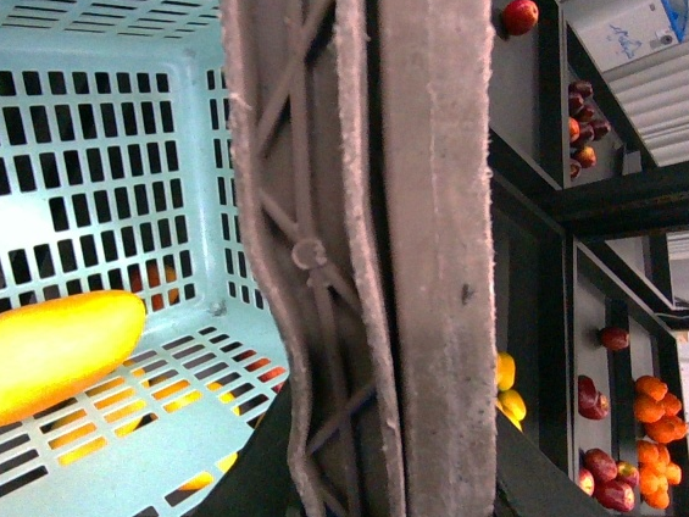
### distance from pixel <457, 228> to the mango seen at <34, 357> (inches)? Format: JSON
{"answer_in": 10.4}

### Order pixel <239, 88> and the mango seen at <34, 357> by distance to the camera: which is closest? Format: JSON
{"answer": "pixel <239, 88>"}

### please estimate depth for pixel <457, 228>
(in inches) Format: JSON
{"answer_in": 2.7}

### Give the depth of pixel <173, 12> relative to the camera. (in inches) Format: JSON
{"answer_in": 10.0}

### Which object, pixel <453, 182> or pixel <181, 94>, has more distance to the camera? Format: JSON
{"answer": "pixel <181, 94>"}

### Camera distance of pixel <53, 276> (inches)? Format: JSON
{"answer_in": 11.7}

